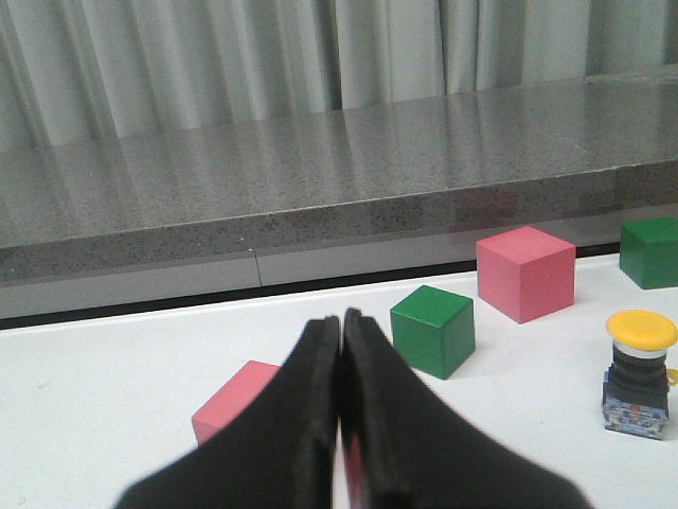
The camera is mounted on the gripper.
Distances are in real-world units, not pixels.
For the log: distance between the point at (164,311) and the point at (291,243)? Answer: 16.0 cm.
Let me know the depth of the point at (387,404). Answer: 7.9 cm.
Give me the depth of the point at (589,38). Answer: 110.4 cm.
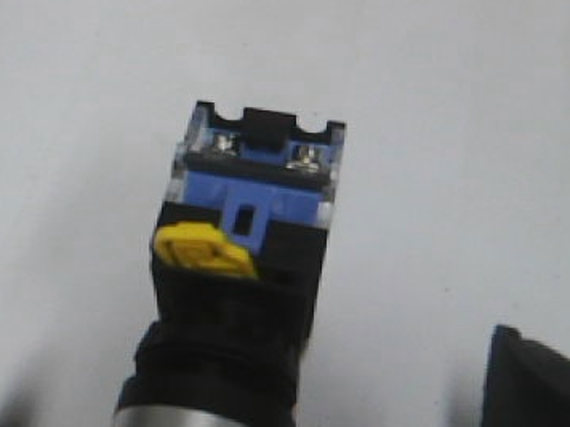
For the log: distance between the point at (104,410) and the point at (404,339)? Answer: 6.1 cm.
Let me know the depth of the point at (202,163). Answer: 13.9 cm.
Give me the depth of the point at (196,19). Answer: 21.2 cm.
